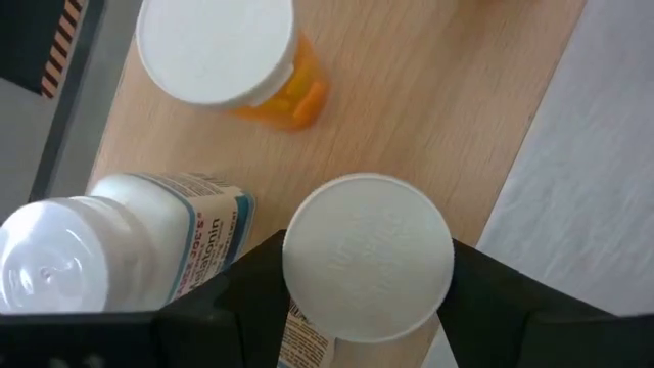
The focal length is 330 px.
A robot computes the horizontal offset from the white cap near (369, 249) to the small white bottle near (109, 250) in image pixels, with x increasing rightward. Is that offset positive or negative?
negative

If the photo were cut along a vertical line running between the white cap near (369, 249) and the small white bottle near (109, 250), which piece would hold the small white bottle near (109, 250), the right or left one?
left

